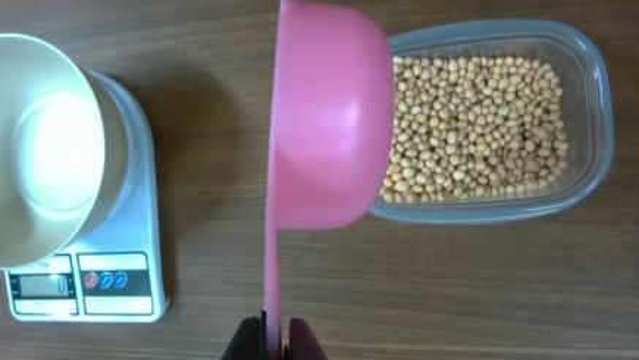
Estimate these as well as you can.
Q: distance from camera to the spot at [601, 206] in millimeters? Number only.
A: 355
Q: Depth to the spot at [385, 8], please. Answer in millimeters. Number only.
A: 376
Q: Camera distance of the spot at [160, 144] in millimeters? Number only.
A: 404
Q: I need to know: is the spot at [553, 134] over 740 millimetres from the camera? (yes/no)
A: no
